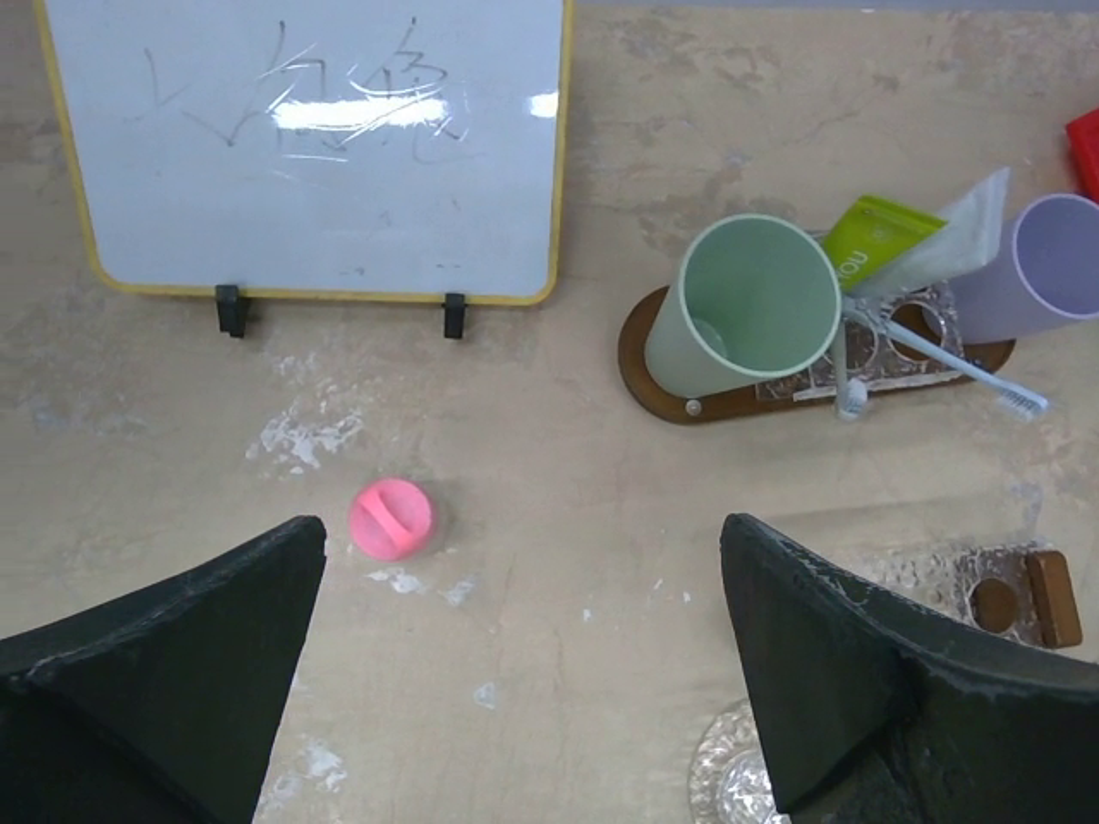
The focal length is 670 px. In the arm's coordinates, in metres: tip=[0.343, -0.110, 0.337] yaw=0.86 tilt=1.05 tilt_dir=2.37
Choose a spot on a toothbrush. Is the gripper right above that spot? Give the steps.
Toothbrush: pixel (1020, 402)
Where the gripper would land: (493, 552)
Error right in the picture ~ 0.276 m
Error up in the picture ~ 0.075 m
Picture right, in the arm's axes = (cos(yaw), sin(yaw)) = (cos(0.86), sin(0.86)) = (0.652, 0.758)
Picture up, in the arm's axes = (-sin(yaw), cos(yaw)) = (-0.758, 0.652)
Move = error right * picture right + error up * picture up = 0.276 * (0.652, 0.758) + 0.075 * (-0.758, 0.652) = (0.123, 0.258) m
New position = tip + move = (0.343, -0.110) + (0.123, 0.258) = (0.466, 0.148) m
Length of the move = sqrt(0.123**2 + 0.258**2) = 0.286 m
Lined up (within 0.02 m)? 0.286 >= 0.02, so no
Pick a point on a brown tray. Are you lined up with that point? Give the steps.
Brown tray: pixel (727, 404)
Where the gripper would land: (493, 552)
Error right in the picture ~ 0.159 m
Error up in the picture ~ 0.100 m
Picture right, in the arm's axes = (cos(yaw), sin(yaw)) = (cos(0.86), sin(0.86)) = (0.652, 0.758)
Picture up, in the arm's axes = (-sin(yaw), cos(yaw)) = (-0.758, 0.652)
Move = error right * picture right + error up * picture up = 0.159 * (0.652, 0.758) + 0.100 * (-0.758, 0.652) = (0.028, 0.186) m
New position = tip + move = (0.343, -0.110) + (0.028, 0.186) = (0.371, 0.076) m
Length of the move = sqrt(0.028**2 + 0.186**2) = 0.188 m
Lined up (within 0.02 m)? 0.188 >= 0.02, so no
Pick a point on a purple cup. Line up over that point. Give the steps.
Purple cup: pixel (1020, 301)
Where the gripper would land: (493, 552)
Error right in the picture ~ 0.310 m
Error up in the picture ~ 0.146 m
Picture right, in the arm's axes = (cos(yaw), sin(yaw)) = (cos(0.86), sin(0.86)) = (0.652, 0.758)
Picture up, in the arm's axes = (-sin(yaw), cos(yaw)) = (-0.758, 0.652)
Move = error right * picture right + error up * picture up = 0.310 * (0.652, 0.758) + 0.146 * (-0.758, 0.652) = (0.091, 0.330) m
New position = tip + move = (0.343, -0.110) + (0.091, 0.330) = (0.434, 0.220) m
Length of the move = sqrt(0.091**2 + 0.330**2) = 0.342 m
Lined up before the move (within 0.02 m)? 0.342 >= 0.02, so no
